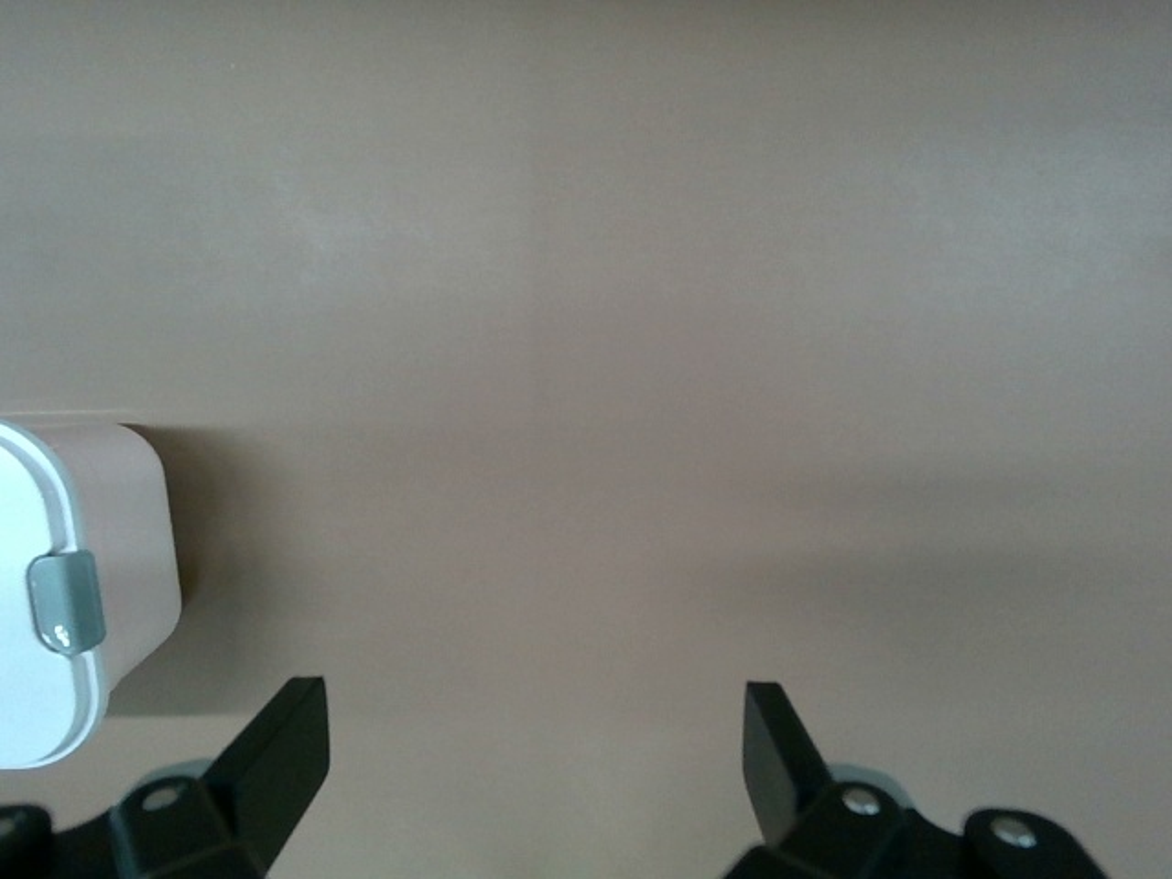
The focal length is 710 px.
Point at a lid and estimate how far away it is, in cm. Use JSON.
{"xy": [50, 603], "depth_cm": 43.8}
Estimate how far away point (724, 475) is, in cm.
57.0
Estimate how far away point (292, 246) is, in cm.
54.8
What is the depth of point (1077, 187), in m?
0.525
